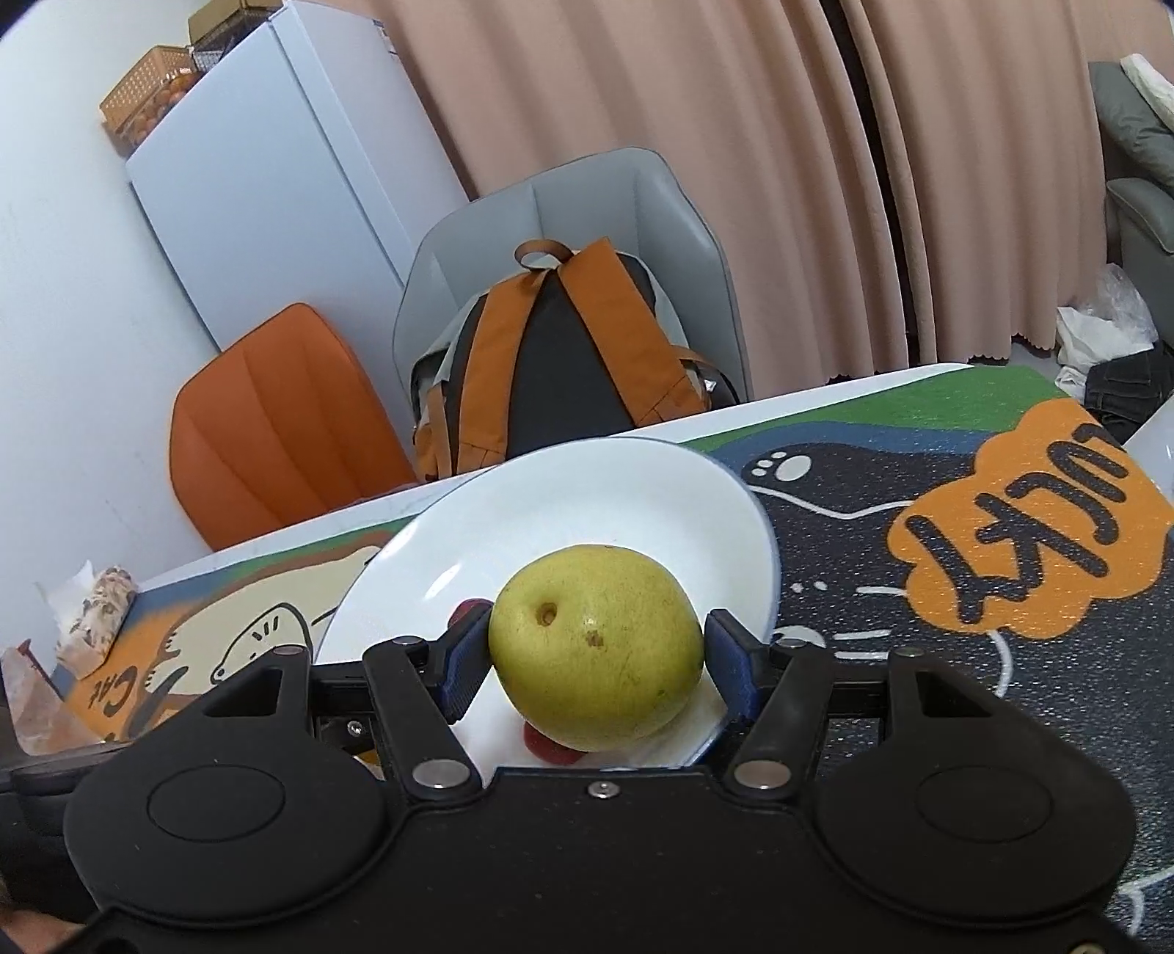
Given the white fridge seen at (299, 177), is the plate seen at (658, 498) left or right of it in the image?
Right.

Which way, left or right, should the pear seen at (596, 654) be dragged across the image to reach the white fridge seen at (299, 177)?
Left.

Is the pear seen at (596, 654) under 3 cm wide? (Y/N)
N.

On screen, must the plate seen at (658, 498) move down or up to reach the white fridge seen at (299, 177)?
Up.

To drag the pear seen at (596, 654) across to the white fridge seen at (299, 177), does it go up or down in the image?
Up.

